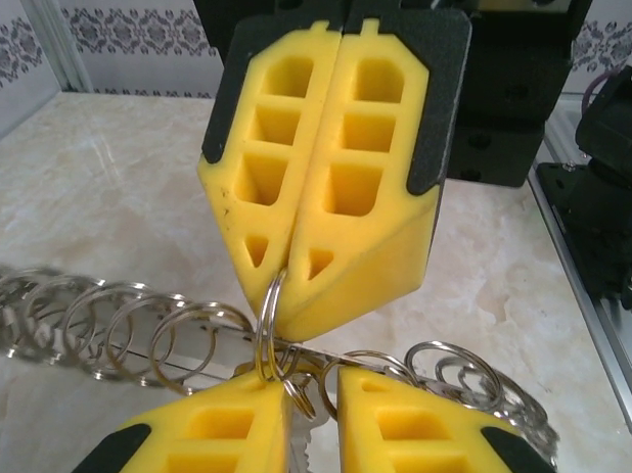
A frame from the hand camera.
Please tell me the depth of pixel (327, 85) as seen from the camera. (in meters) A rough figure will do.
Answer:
0.08 m
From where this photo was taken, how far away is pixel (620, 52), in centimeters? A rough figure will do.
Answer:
59 cm
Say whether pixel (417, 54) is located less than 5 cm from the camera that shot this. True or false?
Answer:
false
